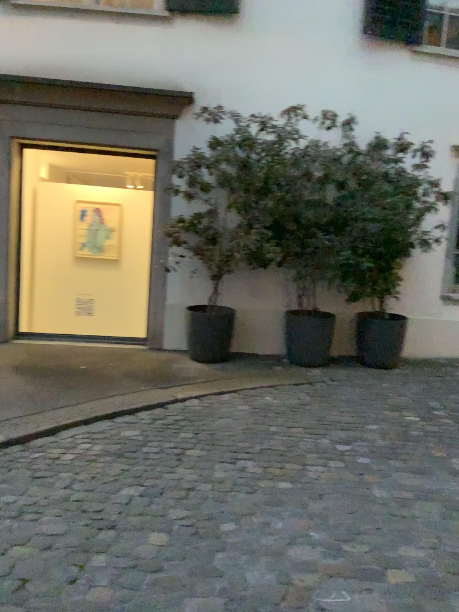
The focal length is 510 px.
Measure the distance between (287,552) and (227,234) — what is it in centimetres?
324

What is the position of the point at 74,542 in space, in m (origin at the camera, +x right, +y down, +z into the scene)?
(-0.65, 1.03, 2.14)

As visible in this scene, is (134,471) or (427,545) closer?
(427,545)

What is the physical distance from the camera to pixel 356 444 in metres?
3.26

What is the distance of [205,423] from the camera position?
11.7ft

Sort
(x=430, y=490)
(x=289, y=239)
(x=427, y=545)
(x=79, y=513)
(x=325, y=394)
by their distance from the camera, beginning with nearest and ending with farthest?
1. (x=427, y=545)
2. (x=79, y=513)
3. (x=430, y=490)
4. (x=325, y=394)
5. (x=289, y=239)

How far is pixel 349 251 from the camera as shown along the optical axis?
4.89m

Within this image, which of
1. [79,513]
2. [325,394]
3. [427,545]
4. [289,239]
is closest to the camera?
[427,545]

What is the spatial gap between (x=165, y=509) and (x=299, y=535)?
2.11 feet

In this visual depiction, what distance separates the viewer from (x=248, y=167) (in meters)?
4.68

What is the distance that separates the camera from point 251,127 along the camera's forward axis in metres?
4.49

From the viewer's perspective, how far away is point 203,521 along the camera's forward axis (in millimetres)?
2318

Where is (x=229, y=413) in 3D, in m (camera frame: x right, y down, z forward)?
(0.01, 0.85, 3.78)

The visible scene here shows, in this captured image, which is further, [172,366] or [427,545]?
[172,366]

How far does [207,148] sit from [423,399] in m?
2.86

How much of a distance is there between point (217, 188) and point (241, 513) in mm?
3168

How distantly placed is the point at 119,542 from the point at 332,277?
3400 millimetres

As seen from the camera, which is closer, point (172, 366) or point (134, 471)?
point (134, 471)

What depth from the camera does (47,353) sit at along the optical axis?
497cm

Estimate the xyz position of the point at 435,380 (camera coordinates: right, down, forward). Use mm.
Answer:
(1971, 771, 4836)

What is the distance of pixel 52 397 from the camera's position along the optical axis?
3.86 metres

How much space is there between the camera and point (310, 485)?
2.69 meters

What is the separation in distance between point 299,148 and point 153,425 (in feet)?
9.05
